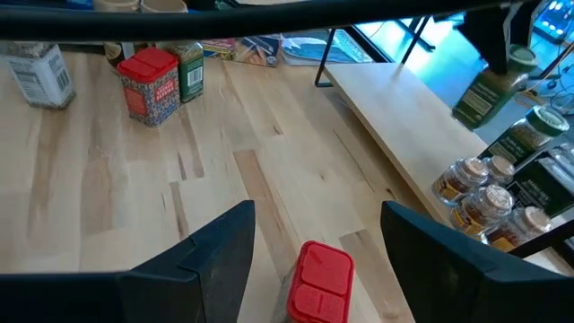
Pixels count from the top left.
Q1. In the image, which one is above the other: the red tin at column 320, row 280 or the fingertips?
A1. the fingertips

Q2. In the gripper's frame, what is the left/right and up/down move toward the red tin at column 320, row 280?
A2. right: 1 centimetre, then down: 11 centimetres

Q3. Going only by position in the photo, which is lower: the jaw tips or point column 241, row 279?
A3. point column 241, row 279

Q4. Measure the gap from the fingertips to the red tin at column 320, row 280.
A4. 14 centimetres

